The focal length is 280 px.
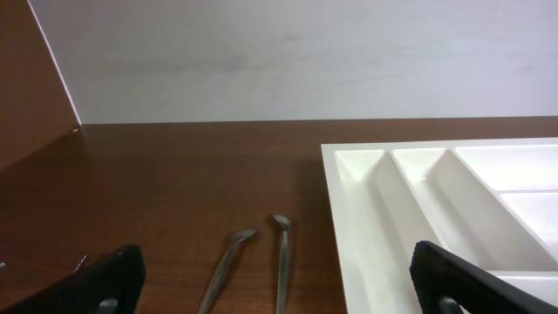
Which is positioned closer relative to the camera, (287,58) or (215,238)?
(215,238)

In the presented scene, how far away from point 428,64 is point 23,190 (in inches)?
29.55

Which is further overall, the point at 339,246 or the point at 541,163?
the point at 541,163

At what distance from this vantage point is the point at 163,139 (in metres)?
0.586

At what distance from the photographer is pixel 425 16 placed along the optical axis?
51.3 cm

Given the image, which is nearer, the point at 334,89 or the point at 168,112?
the point at 334,89

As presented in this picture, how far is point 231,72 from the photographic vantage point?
0.594m

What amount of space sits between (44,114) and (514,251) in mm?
810

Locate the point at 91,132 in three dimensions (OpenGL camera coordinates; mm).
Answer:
(-429, 58, -640)

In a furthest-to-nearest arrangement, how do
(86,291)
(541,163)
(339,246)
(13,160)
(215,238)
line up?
(13,160) → (541,163) → (215,238) → (339,246) → (86,291)

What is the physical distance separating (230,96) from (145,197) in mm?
295

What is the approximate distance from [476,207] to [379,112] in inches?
12.82

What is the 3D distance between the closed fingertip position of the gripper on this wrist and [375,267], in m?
0.229

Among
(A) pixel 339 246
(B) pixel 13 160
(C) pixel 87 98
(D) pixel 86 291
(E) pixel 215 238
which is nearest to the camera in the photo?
(D) pixel 86 291

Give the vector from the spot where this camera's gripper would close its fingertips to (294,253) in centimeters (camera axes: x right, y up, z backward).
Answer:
(1.6, -7.1, -21.5)

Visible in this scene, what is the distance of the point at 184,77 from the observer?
608mm

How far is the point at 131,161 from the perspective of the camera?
1.683 feet

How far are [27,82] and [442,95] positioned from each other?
32.93 inches

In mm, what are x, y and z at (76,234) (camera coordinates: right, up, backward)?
(-259, -97, -356)

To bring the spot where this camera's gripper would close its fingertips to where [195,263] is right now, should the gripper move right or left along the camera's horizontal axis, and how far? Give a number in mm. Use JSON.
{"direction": "left", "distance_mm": 90}

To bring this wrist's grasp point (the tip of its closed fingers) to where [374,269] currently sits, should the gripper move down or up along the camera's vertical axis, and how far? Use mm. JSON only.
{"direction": "down", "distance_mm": 79}

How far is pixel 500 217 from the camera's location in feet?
0.939

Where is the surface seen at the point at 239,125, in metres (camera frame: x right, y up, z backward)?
(-0.090, 0.072, -0.628)

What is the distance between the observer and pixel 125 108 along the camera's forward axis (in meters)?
0.657

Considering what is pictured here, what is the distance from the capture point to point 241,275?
290mm

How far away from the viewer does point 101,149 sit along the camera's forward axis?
56.2 centimetres

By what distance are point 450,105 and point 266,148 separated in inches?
15.64
